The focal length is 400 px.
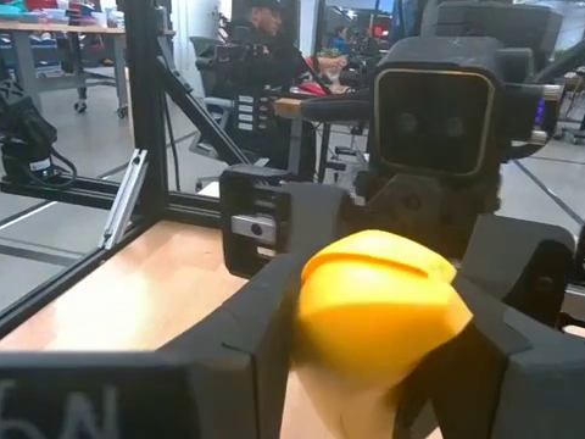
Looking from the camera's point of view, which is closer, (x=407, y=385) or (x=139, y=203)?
(x=407, y=385)

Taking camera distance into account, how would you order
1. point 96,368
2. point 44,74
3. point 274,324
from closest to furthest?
point 96,368 → point 274,324 → point 44,74

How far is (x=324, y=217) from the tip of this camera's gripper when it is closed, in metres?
0.057

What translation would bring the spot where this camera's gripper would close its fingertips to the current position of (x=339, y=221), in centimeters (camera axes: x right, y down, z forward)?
(0.4, -1.7, 5.0)

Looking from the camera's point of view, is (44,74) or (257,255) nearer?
(257,255)

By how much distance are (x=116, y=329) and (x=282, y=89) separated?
1704mm

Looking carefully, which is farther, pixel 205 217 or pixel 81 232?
pixel 81 232

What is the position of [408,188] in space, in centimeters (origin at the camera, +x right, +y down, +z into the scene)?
(5.1, -1.4, 17.0)

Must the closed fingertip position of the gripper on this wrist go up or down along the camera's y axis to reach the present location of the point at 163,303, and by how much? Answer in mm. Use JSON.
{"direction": "down", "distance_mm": 74}

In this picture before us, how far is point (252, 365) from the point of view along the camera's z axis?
0.201ft

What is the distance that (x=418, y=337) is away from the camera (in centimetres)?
7.9

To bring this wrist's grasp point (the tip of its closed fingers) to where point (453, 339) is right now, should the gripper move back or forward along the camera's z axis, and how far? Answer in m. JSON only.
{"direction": "back", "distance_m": 0.036}

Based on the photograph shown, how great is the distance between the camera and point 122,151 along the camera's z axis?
335.3cm

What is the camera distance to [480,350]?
0.209 feet

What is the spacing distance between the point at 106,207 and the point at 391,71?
1.956 feet

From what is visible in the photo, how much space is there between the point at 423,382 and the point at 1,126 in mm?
747

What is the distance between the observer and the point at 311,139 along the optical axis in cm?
199.4

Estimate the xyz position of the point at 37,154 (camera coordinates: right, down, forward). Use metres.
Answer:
(-0.427, -0.109, 0.675)

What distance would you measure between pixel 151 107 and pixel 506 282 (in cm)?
53.6

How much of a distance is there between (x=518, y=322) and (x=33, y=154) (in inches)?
30.52

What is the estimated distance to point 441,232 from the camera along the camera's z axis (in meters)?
0.169

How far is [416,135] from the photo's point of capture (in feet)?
0.523

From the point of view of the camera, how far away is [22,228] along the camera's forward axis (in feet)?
7.886

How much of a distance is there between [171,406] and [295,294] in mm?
58

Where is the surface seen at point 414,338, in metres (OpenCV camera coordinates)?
(0.025, 0.024, 0.079)

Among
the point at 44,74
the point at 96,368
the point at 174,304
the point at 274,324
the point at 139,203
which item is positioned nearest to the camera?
the point at 96,368

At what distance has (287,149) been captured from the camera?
6.567 ft
